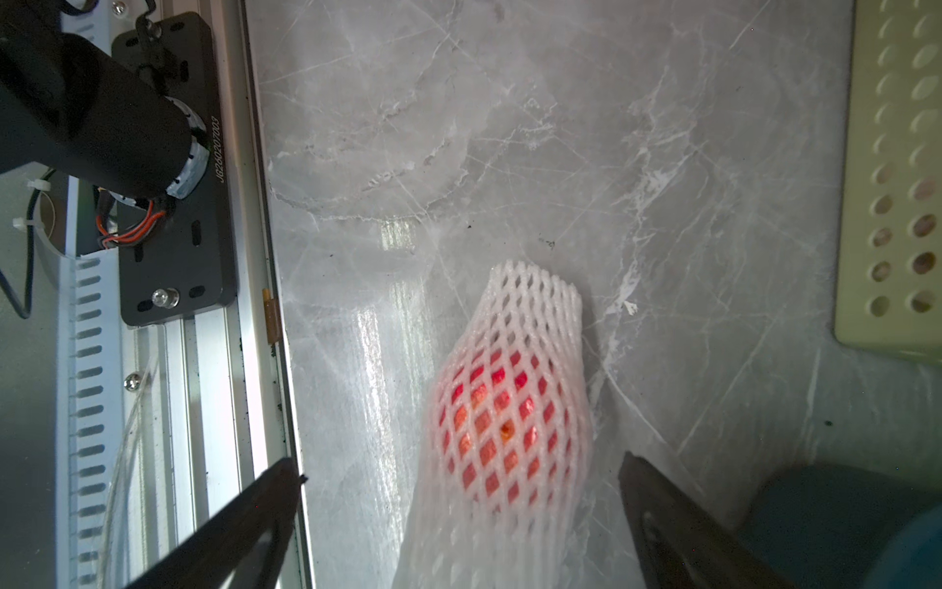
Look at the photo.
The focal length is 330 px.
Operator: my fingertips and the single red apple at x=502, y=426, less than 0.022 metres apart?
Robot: No
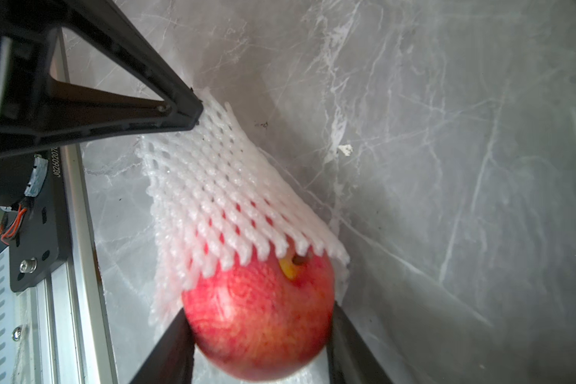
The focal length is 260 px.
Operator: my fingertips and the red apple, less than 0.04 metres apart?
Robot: Yes
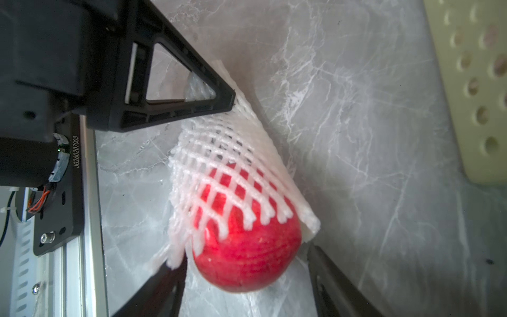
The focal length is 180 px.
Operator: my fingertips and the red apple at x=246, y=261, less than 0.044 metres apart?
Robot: Yes
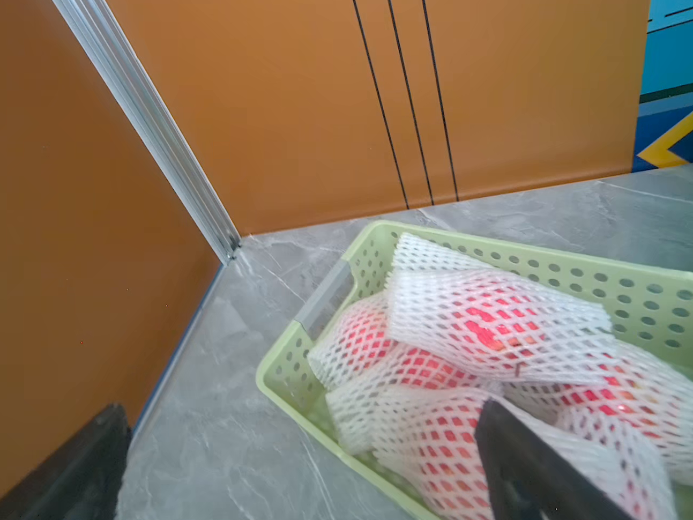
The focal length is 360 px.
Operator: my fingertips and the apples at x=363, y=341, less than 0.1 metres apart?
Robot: No
